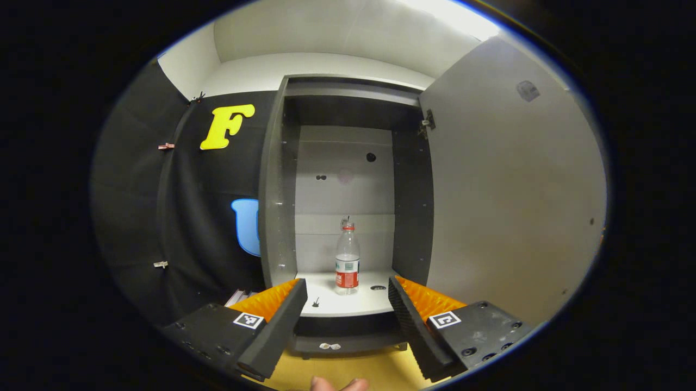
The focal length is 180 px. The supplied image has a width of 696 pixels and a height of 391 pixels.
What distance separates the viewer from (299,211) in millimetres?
599

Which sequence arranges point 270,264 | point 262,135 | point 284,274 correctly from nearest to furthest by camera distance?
point 270,264 → point 284,274 → point 262,135

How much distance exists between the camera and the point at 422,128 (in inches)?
15.88

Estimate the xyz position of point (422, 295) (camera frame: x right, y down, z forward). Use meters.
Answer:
(0.053, 0.081, 0.104)

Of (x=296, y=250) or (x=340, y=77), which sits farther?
(x=296, y=250)

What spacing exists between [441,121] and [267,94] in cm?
92.3

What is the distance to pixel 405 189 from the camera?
0.552 meters

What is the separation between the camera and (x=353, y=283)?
0.417m

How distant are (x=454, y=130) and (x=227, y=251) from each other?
965 millimetres

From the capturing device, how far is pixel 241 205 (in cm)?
67.1

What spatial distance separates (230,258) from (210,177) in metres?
0.442

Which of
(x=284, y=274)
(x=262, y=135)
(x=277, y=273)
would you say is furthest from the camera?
(x=262, y=135)

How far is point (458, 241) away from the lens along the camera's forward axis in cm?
27.7

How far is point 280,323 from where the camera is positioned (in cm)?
7.4

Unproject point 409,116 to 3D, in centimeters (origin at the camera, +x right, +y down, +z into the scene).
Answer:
(17.9, -29.1, 47.2)

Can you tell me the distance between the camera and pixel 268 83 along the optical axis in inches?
29.66

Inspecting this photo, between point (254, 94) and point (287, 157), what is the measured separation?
2.353 feet

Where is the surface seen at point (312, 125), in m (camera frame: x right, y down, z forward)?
(-0.148, -0.321, 0.611)

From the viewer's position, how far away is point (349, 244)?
16.80 inches

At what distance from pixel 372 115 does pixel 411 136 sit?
14.5 centimetres

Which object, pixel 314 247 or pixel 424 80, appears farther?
pixel 424 80

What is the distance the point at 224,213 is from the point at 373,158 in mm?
705

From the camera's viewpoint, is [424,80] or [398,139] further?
[424,80]
